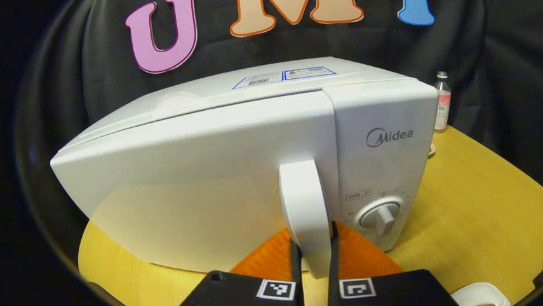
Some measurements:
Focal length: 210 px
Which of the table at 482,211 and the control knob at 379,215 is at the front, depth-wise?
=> the control knob
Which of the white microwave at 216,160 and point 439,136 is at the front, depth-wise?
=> the white microwave at 216,160
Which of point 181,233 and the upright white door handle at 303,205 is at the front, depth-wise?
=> the upright white door handle at 303,205
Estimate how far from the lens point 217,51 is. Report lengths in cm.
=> ~46.1 cm
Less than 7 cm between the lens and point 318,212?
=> no
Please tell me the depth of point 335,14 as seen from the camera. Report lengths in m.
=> ~0.374 m
